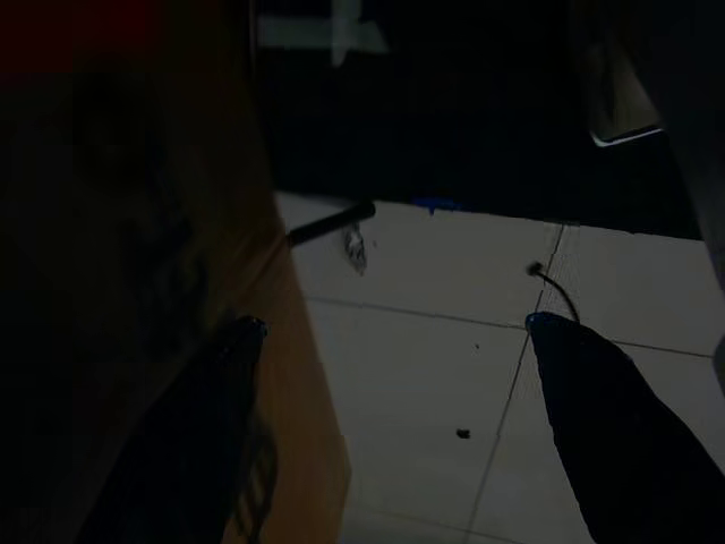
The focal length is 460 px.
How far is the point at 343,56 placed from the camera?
512 millimetres

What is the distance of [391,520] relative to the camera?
37.23 inches

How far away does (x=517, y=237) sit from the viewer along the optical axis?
598mm

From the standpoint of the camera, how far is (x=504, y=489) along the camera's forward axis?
0.86 meters

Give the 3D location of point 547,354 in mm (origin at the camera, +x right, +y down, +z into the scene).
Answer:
(38, 18, 97)

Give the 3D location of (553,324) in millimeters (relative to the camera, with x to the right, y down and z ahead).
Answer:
(40, 12, 100)

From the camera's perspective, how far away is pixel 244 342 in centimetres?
9.3

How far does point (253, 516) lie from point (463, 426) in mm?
719

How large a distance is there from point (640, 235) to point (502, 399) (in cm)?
33.8

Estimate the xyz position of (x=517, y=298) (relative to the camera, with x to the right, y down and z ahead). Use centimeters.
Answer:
(21.2, 3.9, 65.0)

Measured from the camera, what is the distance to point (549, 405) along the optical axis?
9.3 centimetres

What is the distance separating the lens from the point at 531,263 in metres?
0.61

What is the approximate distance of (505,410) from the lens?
0.77 meters

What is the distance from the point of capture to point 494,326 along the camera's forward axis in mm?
684
